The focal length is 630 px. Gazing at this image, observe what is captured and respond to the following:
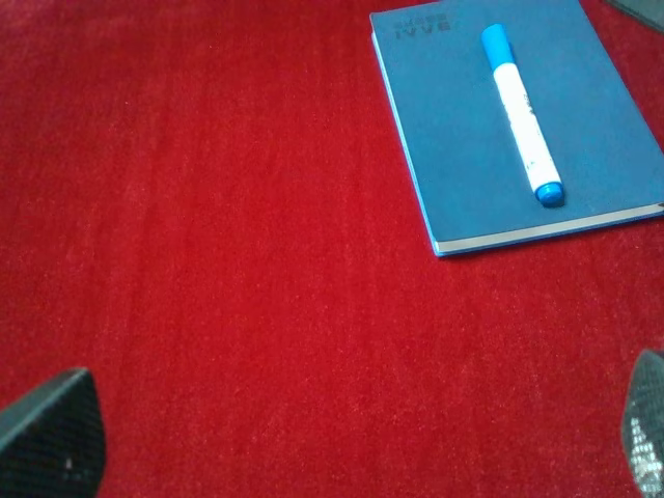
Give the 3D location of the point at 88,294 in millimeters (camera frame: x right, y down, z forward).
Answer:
(-153, 25, 389)

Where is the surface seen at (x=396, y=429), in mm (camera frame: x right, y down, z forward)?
(31, 94, 338)

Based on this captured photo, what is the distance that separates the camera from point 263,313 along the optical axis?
375 millimetres

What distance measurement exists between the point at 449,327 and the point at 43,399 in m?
0.29

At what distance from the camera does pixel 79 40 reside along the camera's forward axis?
502 millimetres

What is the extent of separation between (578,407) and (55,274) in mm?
361

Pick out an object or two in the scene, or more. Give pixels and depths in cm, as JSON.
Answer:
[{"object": "notebook", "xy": [457, 135], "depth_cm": 41.3}]

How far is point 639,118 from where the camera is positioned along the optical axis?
410mm

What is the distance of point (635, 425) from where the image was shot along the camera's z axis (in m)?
0.09

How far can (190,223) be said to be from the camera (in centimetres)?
41.0

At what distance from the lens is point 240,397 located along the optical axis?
351 mm

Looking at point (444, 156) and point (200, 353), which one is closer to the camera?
point (200, 353)

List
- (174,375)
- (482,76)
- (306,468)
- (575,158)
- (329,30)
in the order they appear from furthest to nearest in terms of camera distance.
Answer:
(329,30) > (482,76) > (575,158) > (174,375) > (306,468)

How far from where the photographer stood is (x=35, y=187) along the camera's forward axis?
433 mm

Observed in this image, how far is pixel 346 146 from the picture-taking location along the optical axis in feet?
1.42

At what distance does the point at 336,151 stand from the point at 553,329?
0.18 m

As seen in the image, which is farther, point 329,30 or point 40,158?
point 329,30

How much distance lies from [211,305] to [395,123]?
17.9 cm
